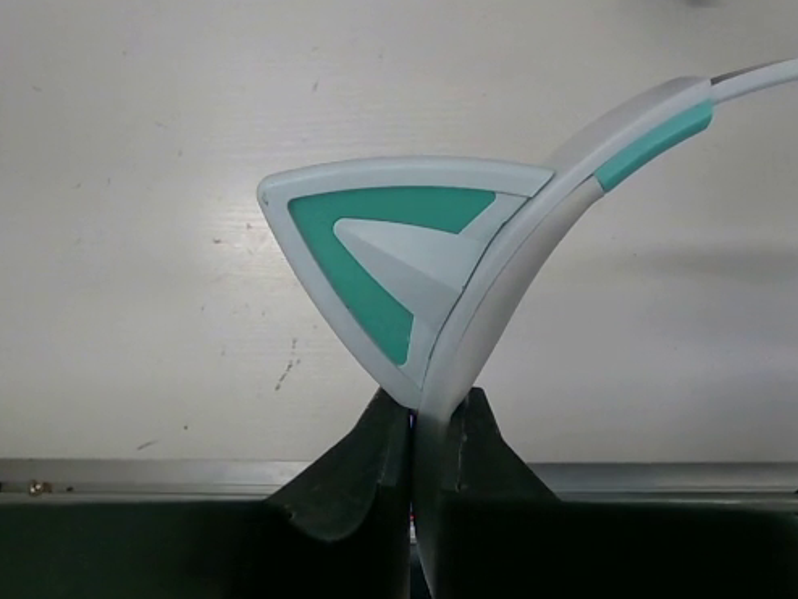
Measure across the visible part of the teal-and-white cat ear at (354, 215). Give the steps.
True size ≈ 3.9 cm
Edges: (282, 173), (467, 282)
Size in pixels = √((467 − 282)² + (282 − 173)²) = 215 px
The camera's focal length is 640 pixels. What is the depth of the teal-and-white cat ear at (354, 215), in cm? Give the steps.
Distance from the camera = focal length × true size ÷ size in pixels = 640 × 3.9 ÷ 215 = 11.6 cm
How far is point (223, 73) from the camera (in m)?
0.448
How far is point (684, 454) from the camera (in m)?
0.455
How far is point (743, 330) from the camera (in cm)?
44.8
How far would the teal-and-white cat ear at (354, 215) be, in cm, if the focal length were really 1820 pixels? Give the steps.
Distance from the camera = focal length × true size ÷ size in pixels = 1820 × 3.9 ÷ 215 = 33.0 cm
